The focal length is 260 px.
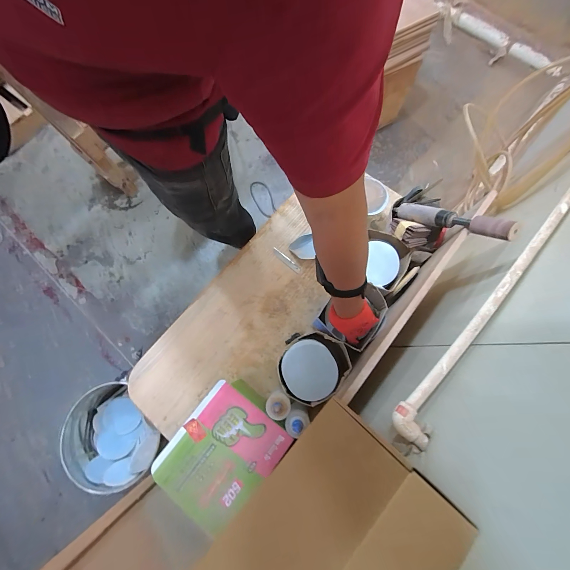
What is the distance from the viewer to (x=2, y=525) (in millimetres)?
1053

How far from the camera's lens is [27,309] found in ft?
4.080

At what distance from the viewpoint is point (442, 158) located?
4.590 feet

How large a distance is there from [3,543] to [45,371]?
2.142 feet

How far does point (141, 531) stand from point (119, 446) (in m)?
0.455

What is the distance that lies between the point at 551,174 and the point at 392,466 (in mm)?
939

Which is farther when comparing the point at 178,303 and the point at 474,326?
the point at 178,303

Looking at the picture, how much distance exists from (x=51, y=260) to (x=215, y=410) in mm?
1290

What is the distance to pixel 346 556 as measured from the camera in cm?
23.7

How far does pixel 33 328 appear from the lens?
1.221 meters

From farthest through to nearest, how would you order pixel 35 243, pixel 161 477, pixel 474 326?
pixel 35 243, pixel 161 477, pixel 474 326

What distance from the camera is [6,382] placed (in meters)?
1.168

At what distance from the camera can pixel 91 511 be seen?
42.35 inches

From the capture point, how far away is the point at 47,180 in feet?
4.661

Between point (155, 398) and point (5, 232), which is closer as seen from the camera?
point (155, 398)

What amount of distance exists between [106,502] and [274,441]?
3.421 ft

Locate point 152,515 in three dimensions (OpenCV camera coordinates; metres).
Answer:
(-0.279, 0.486, 0.556)

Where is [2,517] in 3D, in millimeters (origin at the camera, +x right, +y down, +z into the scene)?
(-1134, 933, 1058)

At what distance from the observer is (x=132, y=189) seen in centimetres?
133.2

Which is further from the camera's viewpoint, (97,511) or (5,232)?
(5,232)

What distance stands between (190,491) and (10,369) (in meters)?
1.213

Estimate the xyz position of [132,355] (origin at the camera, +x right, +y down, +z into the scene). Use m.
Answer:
(-0.688, 0.318, 1.192)

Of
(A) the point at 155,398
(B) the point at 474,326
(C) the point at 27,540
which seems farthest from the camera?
(C) the point at 27,540
